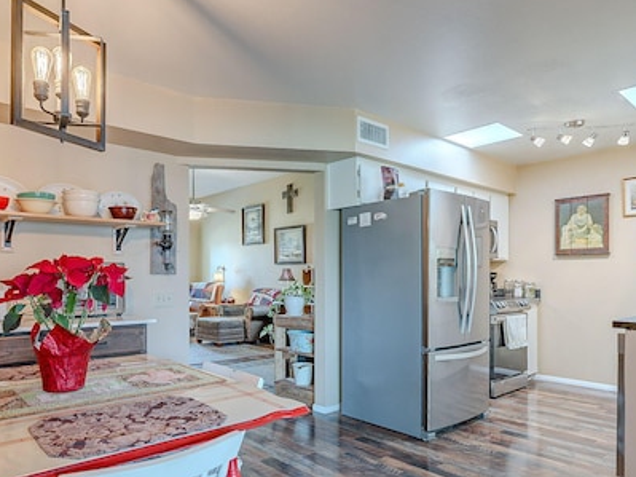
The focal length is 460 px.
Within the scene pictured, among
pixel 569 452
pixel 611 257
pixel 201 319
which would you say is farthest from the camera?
pixel 201 319

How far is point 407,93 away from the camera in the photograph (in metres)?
3.62

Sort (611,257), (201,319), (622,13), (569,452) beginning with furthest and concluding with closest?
(201,319) > (611,257) > (569,452) > (622,13)

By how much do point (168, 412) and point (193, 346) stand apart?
19.9 feet

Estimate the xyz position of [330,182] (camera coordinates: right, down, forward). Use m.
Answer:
(0.09, -0.49, 4.18)

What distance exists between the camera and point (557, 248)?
5.71 metres

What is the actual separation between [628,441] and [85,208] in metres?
3.39

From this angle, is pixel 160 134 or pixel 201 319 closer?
pixel 160 134

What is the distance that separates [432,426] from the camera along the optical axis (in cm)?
343

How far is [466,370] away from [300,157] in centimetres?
220

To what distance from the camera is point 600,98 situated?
388 cm

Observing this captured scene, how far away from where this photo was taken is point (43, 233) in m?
2.81

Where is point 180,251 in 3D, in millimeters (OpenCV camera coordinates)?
(-1107, 105, 3531)

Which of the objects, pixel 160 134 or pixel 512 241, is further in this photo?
pixel 512 241

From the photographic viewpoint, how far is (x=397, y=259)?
3643 mm

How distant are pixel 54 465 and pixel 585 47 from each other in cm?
343

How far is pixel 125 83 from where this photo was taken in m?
2.95

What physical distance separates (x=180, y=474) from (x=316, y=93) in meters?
3.03

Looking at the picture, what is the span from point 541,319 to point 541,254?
0.77 m

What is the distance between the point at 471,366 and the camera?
12.6 feet

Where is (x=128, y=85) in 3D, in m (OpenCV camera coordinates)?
(-1.27, -1.02, 2.97)

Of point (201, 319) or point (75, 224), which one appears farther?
point (201, 319)

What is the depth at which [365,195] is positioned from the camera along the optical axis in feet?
13.4
